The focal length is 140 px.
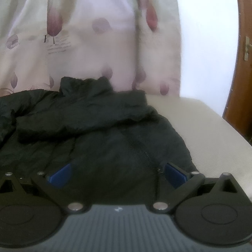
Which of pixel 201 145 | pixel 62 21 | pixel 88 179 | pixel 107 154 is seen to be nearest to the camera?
pixel 88 179

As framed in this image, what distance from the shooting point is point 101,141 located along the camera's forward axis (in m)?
0.330

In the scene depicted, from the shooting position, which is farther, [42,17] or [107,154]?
[42,17]

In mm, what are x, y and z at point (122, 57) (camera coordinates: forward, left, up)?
(631, 15, 319)

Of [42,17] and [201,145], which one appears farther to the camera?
[42,17]

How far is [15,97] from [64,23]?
1.209 feet

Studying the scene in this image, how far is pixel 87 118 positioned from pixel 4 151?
233 mm

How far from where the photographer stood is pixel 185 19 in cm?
52.9

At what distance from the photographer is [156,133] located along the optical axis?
0.369m

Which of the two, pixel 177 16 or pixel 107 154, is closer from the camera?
pixel 107 154

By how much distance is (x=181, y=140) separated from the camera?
0.351 meters

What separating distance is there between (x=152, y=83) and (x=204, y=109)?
0.944 feet

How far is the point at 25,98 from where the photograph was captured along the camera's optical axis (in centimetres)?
42.9

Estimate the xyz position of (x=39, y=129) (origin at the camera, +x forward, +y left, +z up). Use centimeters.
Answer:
(28.6, 19.3, -0.8)

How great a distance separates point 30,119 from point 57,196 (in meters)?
0.317

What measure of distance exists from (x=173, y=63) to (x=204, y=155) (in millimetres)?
488

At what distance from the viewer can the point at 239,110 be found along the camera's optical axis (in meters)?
0.822

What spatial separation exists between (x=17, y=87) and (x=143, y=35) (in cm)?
69.9

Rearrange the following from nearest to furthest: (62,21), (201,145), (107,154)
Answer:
(107,154) < (201,145) < (62,21)

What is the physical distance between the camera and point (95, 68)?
2.121ft

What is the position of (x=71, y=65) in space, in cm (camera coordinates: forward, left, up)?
(61.0, 25.1, 28.4)

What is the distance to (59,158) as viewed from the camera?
10.78 inches

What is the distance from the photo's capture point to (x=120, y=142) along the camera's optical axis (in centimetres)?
33.1
